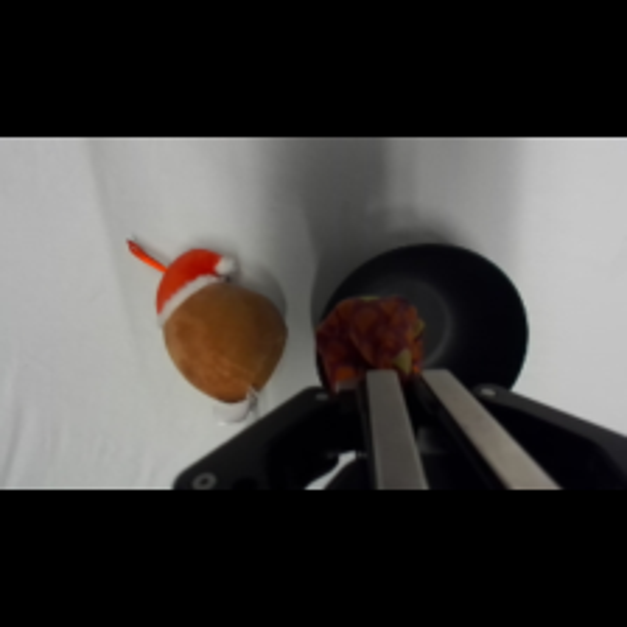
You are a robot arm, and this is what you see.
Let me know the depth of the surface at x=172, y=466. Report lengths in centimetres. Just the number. 37.2
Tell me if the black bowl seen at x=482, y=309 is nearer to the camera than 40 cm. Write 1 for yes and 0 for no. 1
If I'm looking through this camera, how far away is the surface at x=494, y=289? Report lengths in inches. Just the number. 11.1
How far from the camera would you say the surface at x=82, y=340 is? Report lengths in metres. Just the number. 0.330
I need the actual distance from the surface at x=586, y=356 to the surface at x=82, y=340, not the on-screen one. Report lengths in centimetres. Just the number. 51.1
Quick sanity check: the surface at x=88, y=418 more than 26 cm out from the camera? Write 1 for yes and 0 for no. 1
